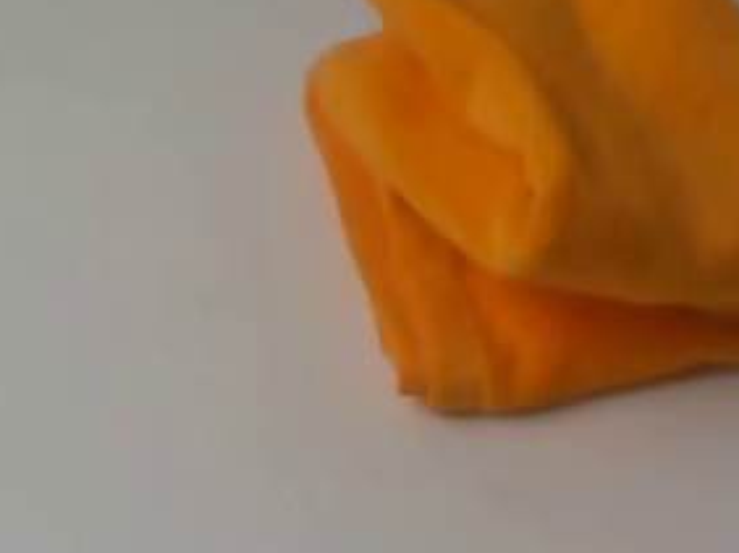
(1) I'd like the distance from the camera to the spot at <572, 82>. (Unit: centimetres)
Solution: 56.1 centimetres.
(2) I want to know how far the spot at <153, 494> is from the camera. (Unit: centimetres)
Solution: 51.9 centimetres.
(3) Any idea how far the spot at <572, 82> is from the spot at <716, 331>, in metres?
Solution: 0.098 metres.
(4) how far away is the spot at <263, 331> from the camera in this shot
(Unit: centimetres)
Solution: 56.8 centimetres.
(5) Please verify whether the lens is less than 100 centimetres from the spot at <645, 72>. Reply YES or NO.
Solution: YES.
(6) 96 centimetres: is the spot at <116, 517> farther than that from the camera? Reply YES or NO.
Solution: NO.
